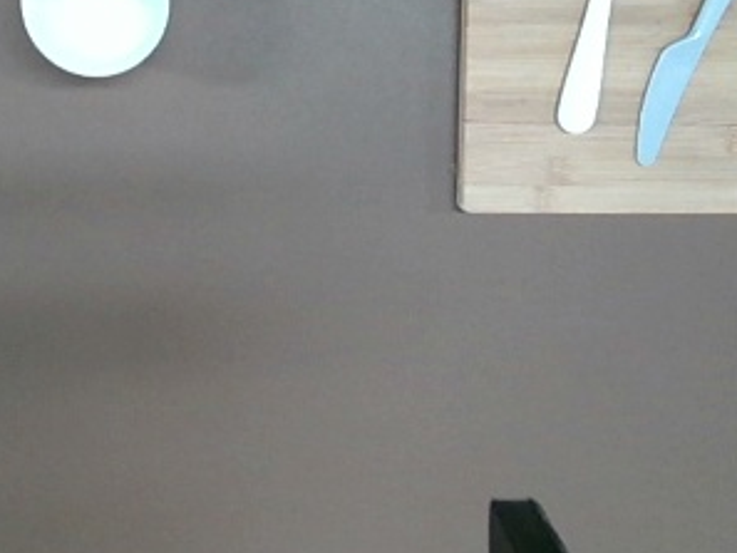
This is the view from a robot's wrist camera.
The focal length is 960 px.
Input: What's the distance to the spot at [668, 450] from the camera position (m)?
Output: 0.651m
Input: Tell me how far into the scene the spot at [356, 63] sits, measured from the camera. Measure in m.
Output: 0.571m
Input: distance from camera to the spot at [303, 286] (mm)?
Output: 598mm
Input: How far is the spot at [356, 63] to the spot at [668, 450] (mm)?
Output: 319mm
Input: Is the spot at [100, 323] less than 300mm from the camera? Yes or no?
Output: No
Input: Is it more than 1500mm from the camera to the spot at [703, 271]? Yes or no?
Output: No
